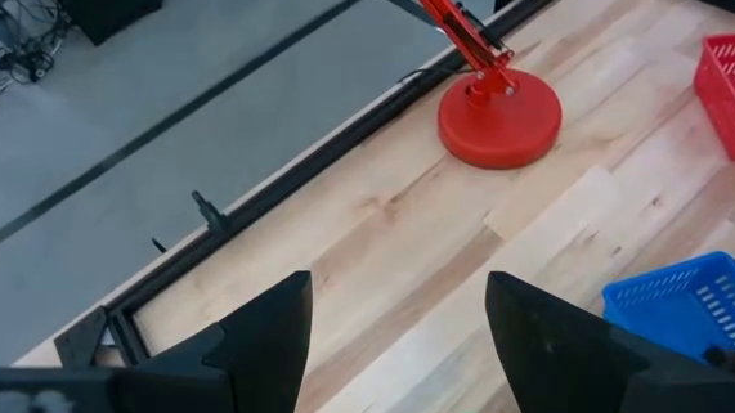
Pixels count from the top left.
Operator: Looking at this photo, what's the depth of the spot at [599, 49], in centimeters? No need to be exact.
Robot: 57 cm
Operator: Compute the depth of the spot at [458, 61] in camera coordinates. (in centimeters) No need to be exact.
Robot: 57 cm
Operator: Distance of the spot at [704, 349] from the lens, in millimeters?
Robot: 368 mm
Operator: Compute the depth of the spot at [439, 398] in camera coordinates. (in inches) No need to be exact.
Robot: 15 in
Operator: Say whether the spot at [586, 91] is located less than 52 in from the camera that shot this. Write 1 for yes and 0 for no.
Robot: 1
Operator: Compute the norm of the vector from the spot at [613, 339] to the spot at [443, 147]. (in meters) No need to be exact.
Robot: 0.47 m
